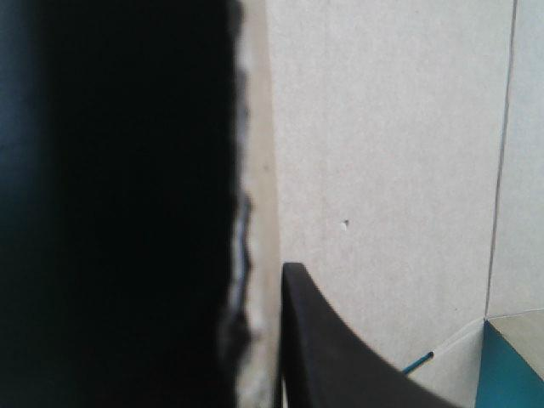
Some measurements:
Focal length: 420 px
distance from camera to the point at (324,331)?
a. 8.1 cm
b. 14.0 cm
a
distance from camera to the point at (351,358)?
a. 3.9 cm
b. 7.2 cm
b
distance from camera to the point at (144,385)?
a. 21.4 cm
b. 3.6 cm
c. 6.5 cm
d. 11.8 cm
c
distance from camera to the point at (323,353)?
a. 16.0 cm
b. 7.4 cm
b
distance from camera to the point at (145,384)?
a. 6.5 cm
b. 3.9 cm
a
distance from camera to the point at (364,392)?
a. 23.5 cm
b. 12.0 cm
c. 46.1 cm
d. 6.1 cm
d
